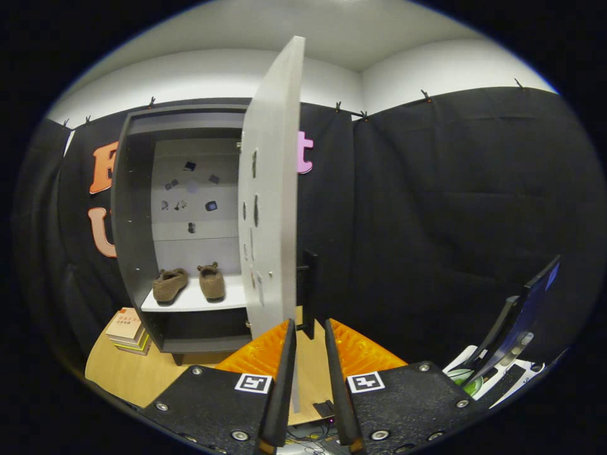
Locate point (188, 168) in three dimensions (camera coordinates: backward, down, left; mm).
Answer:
(-675, -262, 437)

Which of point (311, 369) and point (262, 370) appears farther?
point (311, 369)

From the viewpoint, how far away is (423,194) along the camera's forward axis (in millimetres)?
864

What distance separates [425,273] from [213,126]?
1069mm

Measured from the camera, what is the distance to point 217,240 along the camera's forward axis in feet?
2.428

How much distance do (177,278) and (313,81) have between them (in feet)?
5.092

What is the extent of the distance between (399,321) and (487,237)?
0.697m

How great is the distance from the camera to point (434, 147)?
77.8cm

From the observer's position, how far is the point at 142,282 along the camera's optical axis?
46.4 cm

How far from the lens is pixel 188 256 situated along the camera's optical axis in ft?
2.293

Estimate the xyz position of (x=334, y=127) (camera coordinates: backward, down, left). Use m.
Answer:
(-1.141, -0.712, -0.185)

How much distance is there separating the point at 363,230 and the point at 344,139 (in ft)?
2.173

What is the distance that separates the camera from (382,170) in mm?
1099

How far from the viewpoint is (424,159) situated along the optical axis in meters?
0.836

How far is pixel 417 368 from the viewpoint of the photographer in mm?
60

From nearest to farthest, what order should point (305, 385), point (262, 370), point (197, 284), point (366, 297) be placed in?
point (262, 370)
point (305, 385)
point (197, 284)
point (366, 297)

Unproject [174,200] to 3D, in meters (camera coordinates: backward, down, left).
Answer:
(-0.662, -0.123, 0.483)

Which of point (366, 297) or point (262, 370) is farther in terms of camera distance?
point (366, 297)

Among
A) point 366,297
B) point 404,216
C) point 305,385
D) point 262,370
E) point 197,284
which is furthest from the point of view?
point 366,297

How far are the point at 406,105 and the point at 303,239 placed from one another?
107.9 cm

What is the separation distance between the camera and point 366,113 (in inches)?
46.58

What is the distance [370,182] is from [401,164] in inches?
9.56

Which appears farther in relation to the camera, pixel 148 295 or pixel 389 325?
pixel 389 325
